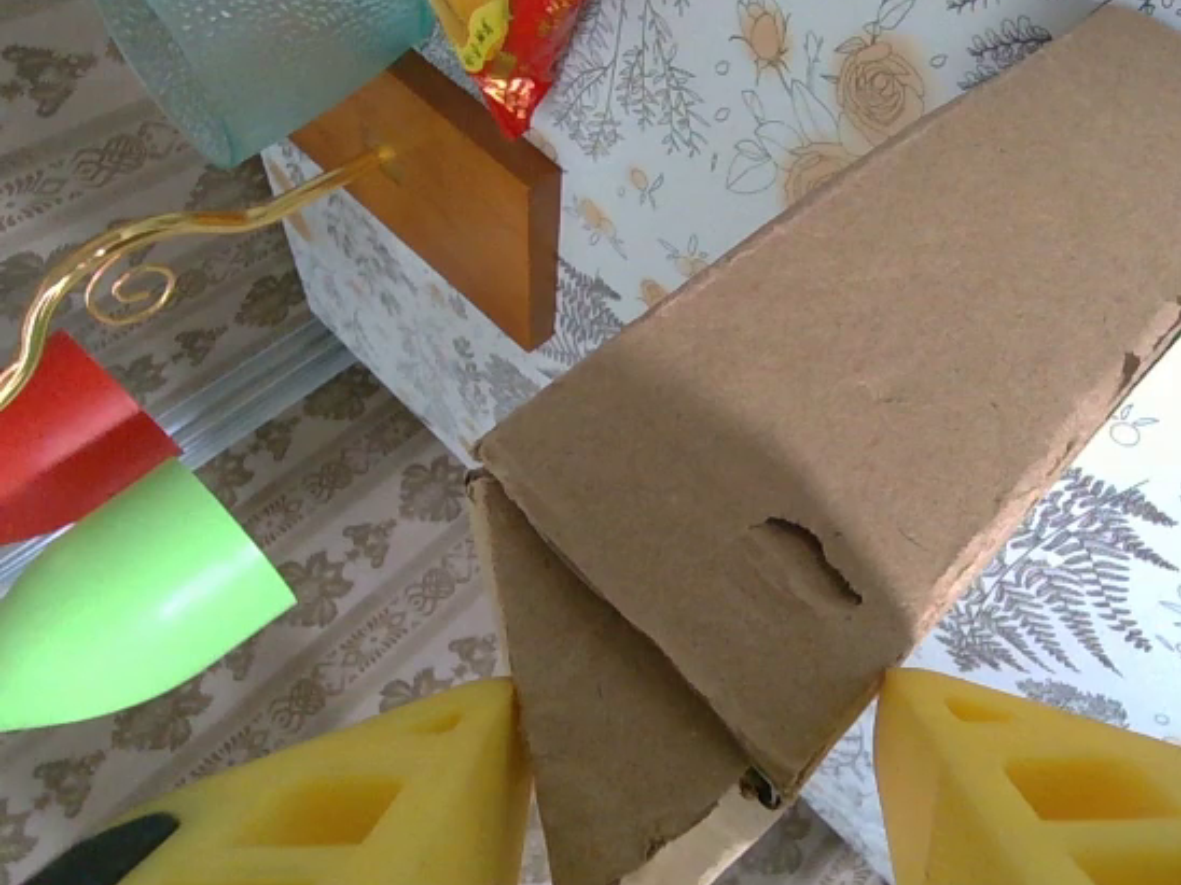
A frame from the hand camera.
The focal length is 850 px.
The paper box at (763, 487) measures 2 inches across.
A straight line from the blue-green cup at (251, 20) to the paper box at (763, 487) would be 11 inches long.
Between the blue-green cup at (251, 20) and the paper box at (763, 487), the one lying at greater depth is the blue-green cup.
